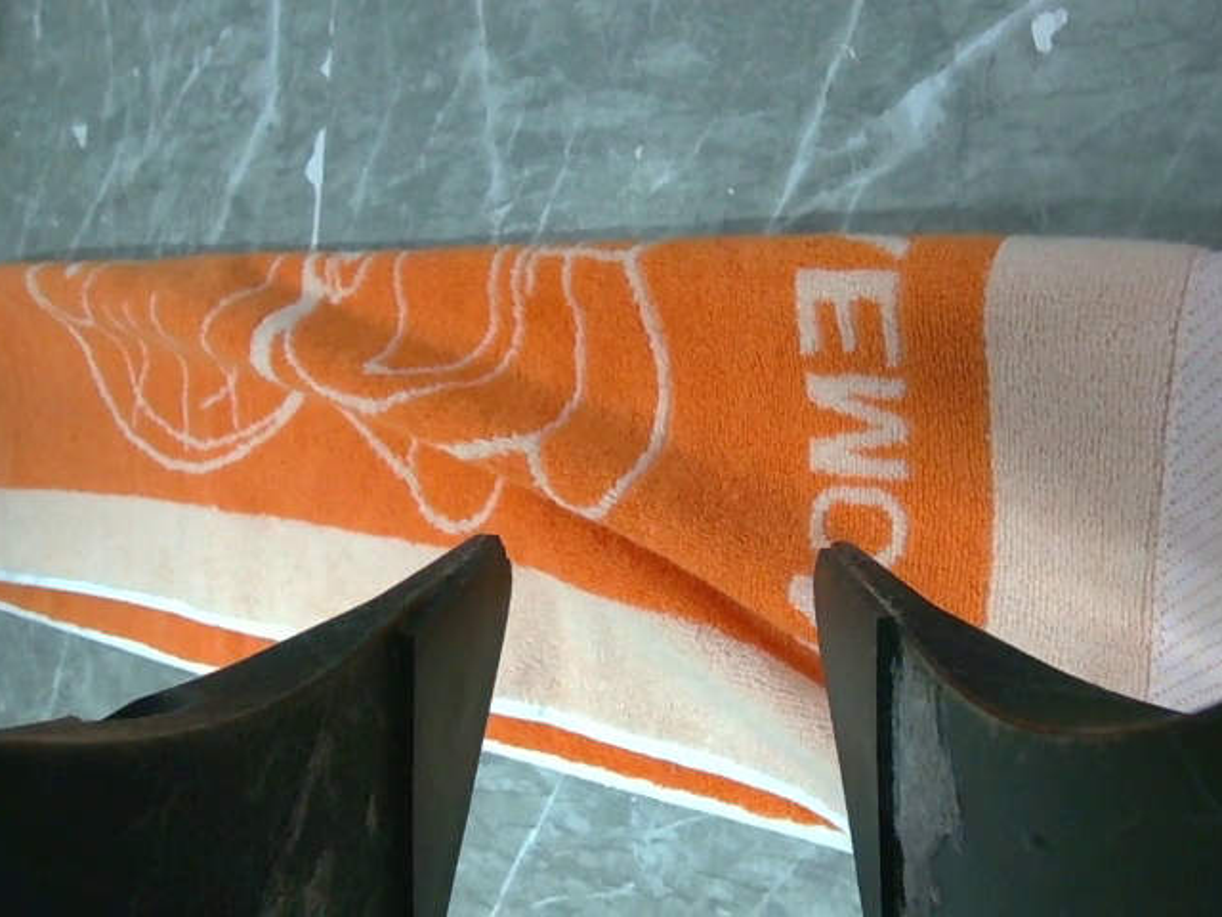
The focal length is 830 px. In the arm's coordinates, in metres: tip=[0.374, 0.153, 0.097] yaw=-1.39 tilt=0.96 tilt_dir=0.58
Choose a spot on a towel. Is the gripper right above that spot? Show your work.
Towel: pixel (209, 434)
Spot straight below the gripper: (822, 521)
Error right in the image ≈ -0.265 m
Error up in the image ≈ 0.024 m
Image right, in the arm's axes = (cos(yaw), sin(yaw)) = (cos(-1.39), sin(-1.39)) = (0.180, -0.984)
Image up, in the arm's axes = (-sin(yaw), cos(yaw)) = (0.984, 0.180)
Move = error right × image right + error up × image up = -0.265 × (0.180, -0.984) + 0.024 × (0.984, 0.180) = (-0.024, 0.265) m
New position = tip + move = (0.374, 0.153) + (-0.024, 0.265) = (0.350, 0.418) m
Distance to move = √((-0.024)² + 0.265²) = 0.266 m
Lined up (within 0.02 m)? 0.266 ≥ 0.02, so no
